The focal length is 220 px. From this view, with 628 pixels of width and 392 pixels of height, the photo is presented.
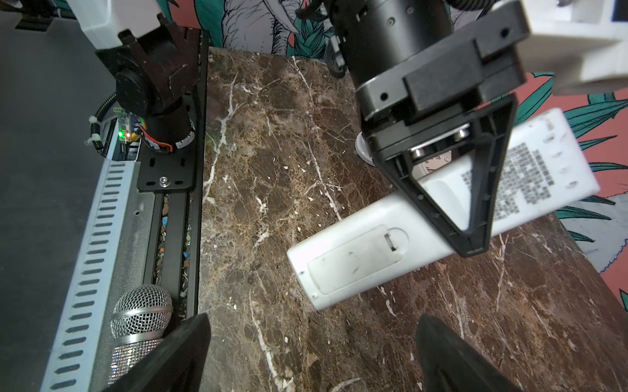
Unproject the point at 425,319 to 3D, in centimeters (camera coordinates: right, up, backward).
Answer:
(4.5, -4.3, -8.7)

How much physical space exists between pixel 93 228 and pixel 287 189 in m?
0.25

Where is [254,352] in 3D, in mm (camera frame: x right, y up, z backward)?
(-65, -160, -252)

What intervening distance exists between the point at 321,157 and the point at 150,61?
0.27 m

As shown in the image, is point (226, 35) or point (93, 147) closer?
point (93, 147)

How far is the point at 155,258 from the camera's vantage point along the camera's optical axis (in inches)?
10.89

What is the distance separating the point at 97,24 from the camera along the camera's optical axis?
202mm

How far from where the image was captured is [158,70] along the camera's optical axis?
0.24 m

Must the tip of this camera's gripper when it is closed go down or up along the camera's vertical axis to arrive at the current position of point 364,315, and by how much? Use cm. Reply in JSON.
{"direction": "down", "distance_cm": 9.1}

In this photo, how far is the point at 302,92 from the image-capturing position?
48.7 cm

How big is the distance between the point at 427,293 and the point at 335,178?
0.22 metres

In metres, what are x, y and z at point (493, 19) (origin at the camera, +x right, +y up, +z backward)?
(0.067, 0.064, -0.082)

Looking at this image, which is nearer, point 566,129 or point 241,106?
point 566,129

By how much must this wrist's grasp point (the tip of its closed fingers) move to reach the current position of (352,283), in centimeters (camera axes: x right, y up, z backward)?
(2.9, 0.0, -5.5)

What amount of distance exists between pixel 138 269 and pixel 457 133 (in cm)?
33.8

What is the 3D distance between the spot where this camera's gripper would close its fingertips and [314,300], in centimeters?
6.5

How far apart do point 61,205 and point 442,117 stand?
1.370 feet

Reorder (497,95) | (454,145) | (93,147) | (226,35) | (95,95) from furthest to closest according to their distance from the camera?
(226,35)
(95,95)
(93,147)
(454,145)
(497,95)

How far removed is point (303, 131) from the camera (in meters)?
0.43

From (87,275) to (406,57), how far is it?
14.29 inches

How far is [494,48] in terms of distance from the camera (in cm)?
8.3

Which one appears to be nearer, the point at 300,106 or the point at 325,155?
the point at 325,155

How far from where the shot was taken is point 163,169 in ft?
1.06

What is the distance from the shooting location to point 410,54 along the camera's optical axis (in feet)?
0.35

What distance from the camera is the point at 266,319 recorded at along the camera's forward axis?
269 mm

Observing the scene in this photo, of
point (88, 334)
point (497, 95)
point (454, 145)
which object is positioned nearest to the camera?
point (497, 95)

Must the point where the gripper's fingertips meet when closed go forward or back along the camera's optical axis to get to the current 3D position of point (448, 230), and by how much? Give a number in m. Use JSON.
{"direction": "forward", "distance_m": 0.035}
